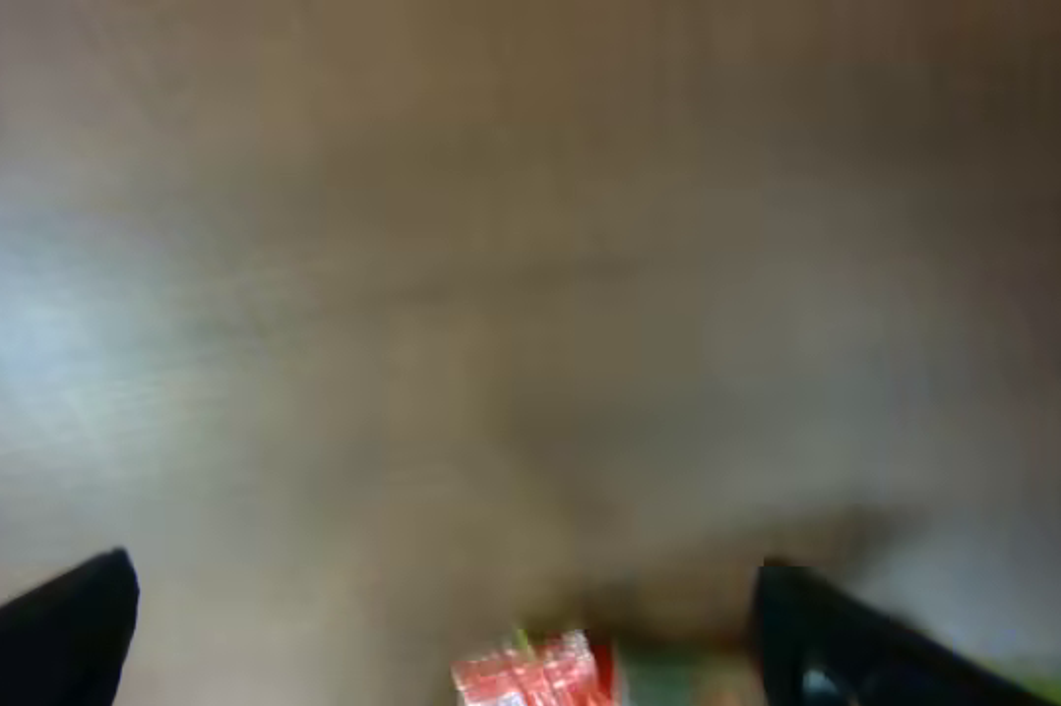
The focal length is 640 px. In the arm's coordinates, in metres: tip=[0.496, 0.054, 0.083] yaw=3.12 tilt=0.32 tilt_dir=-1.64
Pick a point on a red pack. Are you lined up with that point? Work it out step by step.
Red pack: at (532, 675)
Spot straight below the gripper: (439, 436)
Error right in the image ~ 0.030 m
Error up in the image ~ -0.073 m
Image right, in the arm's axes = (cos(yaw), sin(yaw)) = (cos(3.12), sin(3.12)) = (-1.000, 0.022)
Image up, in the arm's axes = (-sin(yaw), cos(yaw)) = (-0.022, -1.000)
Move = error right * image right + error up * image up = 0.030 * (-1.000, 0.022) + (-0.073) * (-0.022, -1.000) = (-0.028, 0.074) m
Target = tip + move = (0.496, 0.054) + (-0.028, 0.074) = (0.468, 0.128) m
Distance to move = sqrt((-0.028)**2 + 0.074**2) = 0.079 m
Lined up (within 0.02 m)? 0.079 >= 0.02, so no
